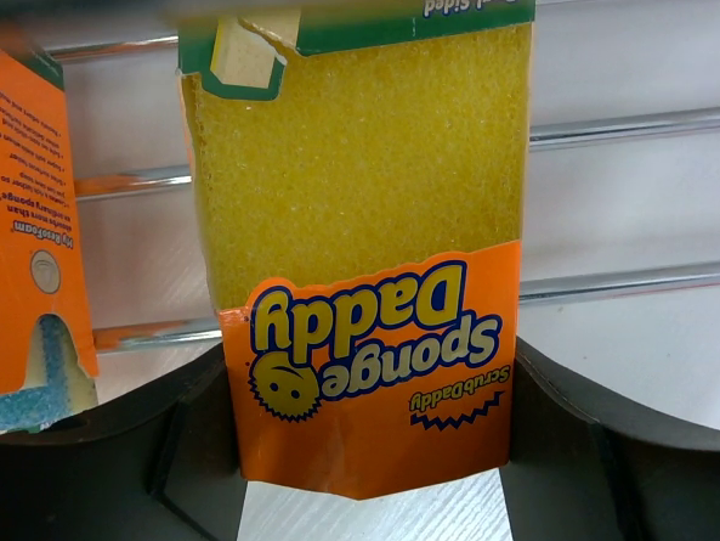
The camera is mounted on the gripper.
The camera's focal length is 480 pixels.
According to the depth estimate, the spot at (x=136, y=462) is 7 centimeters from the camera.
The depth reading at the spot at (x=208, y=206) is 9 centimeters.
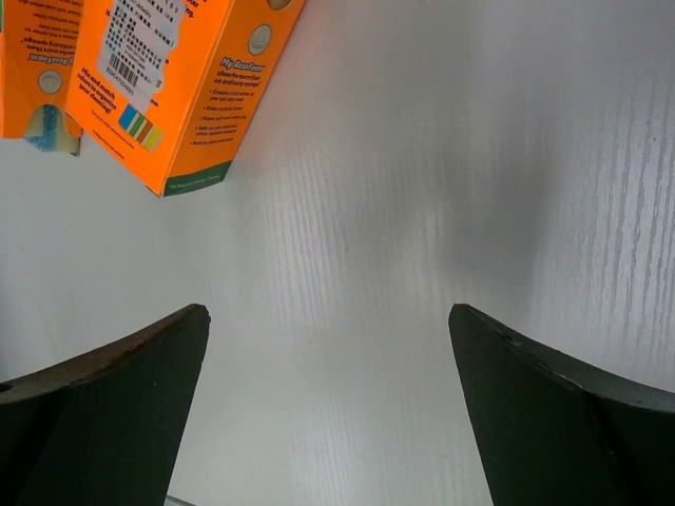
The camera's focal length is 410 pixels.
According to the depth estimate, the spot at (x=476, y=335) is 12 centimeters from the camera.
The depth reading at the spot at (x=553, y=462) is 8 centimeters.
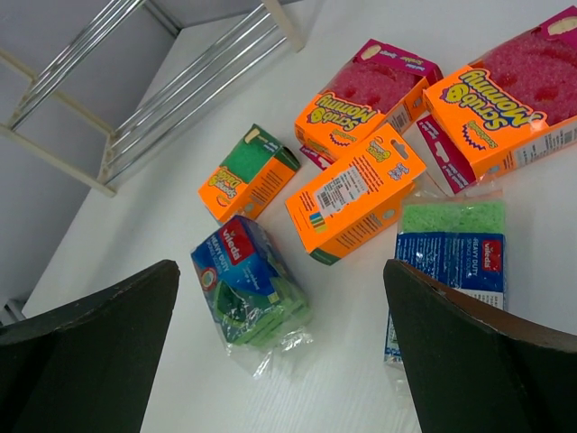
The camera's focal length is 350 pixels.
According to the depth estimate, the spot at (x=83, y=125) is 76 centimeters from the camera.
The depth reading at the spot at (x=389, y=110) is 36 centimeters.
